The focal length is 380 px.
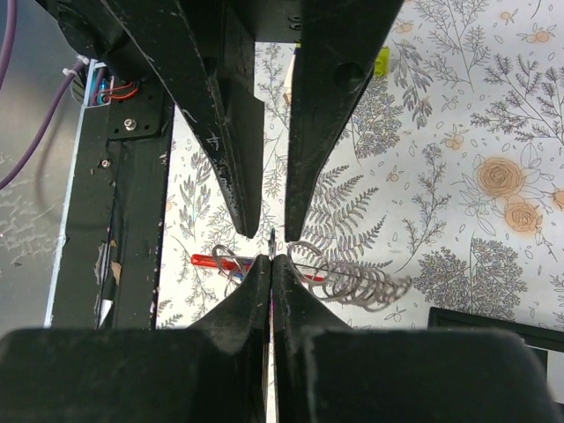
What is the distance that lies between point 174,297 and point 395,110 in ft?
0.96

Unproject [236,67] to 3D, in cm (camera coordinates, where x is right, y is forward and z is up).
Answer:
(-1.4, 11.8, 4.5)

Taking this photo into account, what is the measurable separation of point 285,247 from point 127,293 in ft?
0.57

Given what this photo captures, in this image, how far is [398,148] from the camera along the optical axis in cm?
37.9

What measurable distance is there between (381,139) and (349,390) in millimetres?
378

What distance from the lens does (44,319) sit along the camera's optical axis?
0.40 metres

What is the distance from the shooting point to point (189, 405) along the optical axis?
3.0 cm

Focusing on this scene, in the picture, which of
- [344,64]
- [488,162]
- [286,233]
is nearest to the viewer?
[344,64]

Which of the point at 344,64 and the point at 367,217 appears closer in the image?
the point at 344,64

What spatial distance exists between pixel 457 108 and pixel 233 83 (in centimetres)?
33.0

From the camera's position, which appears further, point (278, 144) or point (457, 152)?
point (278, 144)

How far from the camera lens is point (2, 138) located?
0.49m

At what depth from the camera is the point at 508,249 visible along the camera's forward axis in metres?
0.33

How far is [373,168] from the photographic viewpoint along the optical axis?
0.38 meters

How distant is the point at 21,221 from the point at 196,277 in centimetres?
23.9

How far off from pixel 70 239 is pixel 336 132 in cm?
40.5

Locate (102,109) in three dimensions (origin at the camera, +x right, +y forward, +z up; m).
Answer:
(-0.222, 0.466, 0.126)

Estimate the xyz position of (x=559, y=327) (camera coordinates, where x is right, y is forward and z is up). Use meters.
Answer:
(0.224, 0.309, -0.094)

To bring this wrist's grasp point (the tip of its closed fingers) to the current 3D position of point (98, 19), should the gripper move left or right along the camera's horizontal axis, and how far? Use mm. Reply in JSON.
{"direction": "left", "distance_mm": 169}

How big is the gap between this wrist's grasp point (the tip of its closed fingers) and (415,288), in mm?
231

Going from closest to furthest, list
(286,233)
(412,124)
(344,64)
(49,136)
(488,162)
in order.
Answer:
(344,64) < (286,233) < (488,162) < (412,124) < (49,136)

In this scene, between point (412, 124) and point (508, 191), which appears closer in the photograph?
point (508, 191)

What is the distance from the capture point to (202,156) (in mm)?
422

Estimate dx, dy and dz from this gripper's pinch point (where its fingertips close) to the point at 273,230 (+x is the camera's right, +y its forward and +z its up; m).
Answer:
(-0.004, 0.198, 0.003)

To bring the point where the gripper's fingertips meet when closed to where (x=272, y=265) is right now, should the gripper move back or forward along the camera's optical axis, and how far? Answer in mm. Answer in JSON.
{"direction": "back", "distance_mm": 20}

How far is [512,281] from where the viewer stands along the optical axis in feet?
1.07

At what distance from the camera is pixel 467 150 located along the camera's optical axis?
365 mm
